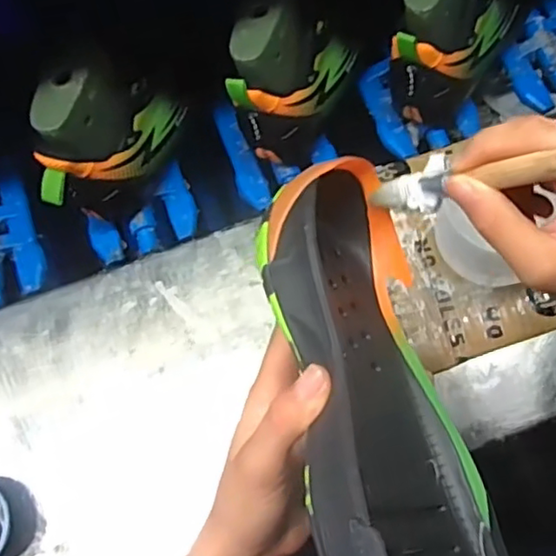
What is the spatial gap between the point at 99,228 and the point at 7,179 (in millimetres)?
126

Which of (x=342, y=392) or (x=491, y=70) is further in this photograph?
(x=491, y=70)

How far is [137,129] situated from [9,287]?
0.595 ft

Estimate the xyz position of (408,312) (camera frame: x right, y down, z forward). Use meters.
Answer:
(0.102, 0.027, 0.461)

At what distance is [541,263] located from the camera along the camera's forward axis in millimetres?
248

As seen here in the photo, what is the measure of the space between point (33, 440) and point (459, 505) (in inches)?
13.20

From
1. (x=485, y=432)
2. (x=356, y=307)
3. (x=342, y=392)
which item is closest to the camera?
(x=342, y=392)

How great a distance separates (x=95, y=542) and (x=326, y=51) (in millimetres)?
434

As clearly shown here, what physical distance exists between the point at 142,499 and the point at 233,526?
211 millimetres

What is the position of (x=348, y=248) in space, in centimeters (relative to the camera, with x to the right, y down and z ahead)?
(4.0, -1.6, 33.6)

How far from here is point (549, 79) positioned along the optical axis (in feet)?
1.927

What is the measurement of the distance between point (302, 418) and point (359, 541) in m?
0.061

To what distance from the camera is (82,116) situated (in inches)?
18.43

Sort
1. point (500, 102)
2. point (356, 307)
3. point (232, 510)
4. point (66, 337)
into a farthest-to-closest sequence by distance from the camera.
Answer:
point (500, 102) > point (66, 337) > point (356, 307) > point (232, 510)

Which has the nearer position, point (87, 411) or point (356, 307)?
point (356, 307)

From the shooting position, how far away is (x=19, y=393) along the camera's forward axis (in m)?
0.483

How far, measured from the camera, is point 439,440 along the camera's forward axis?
0.283m

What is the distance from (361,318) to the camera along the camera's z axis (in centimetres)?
31.2

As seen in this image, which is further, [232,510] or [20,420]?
[20,420]

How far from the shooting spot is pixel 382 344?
30.9 centimetres

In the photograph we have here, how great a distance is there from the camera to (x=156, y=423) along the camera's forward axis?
1.541ft

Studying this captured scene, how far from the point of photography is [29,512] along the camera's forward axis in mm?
448

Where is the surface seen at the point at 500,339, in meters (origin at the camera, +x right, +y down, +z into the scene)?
(0.172, 0.048, 0.454)
